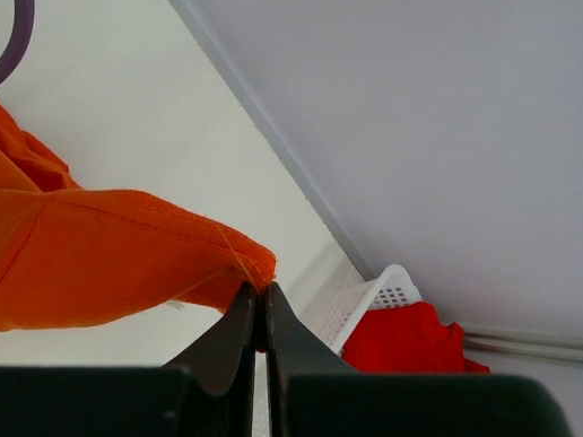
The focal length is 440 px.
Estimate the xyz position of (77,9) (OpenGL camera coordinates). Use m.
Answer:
(-0.221, 0.216, -0.448)

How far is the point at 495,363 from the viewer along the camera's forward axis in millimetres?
695

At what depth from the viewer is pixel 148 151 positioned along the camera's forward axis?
0.489m

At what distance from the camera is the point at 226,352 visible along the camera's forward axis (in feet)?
0.269

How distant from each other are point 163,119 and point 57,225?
0.355 meters

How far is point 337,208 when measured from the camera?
0.680 metres

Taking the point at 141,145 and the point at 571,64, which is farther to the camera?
the point at 141,145

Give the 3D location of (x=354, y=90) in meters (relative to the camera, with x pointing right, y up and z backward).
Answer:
(0.071, 0.147, -0.517)

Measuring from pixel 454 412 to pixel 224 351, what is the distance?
57 mm

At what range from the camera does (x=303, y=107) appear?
57.3 cm

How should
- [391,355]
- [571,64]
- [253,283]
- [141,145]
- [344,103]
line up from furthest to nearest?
[391,355]
[344,103]
[141,145]
[571,64]
[253,283]

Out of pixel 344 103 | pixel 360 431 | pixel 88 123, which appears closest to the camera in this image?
pixel 360 431

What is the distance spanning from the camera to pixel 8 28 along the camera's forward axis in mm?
403

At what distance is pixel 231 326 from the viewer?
96 mm

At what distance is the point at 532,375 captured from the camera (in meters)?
0.651

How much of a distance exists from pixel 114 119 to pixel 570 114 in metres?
0.447

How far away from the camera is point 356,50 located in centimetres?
48.0

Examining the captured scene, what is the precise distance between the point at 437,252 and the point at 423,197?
0.346 ft

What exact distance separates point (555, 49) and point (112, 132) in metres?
0.424

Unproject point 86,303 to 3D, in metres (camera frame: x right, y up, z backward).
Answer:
(-0.082, -0.034, -0.172)

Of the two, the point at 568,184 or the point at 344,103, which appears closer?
the point at 568,184

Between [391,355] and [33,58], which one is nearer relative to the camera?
[33,58]

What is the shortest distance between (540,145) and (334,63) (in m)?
0.229
